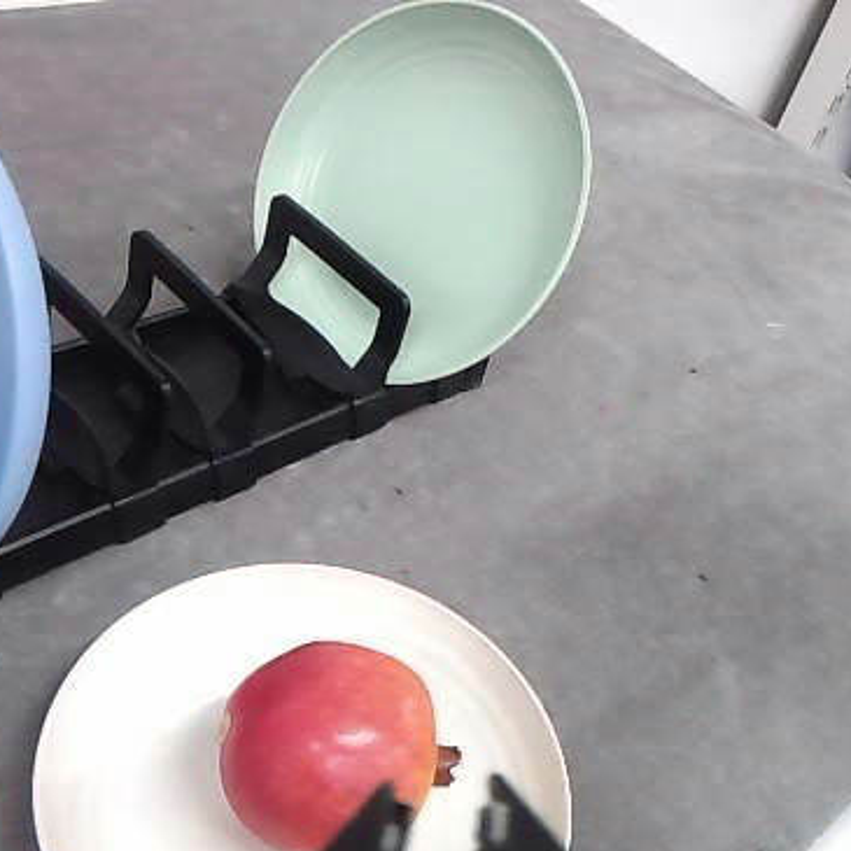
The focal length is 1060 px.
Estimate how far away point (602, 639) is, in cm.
51.8
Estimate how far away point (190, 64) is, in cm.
79.8
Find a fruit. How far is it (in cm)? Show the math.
Position in the image: (332, 721)
Opposite edges: (224, 789), (427, 695)
Span in pixels = √((427 − 224)² + (789 − 695)²) = 224 px
True span ≈ 7.9 cm
Depth = focal length × true span ÷ span in pixels = 1060 × 7.9 ÷ 224 = 37.4 cm
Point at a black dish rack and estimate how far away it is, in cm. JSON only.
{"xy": [124, 448], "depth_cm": 49.8}
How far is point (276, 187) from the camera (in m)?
0.605
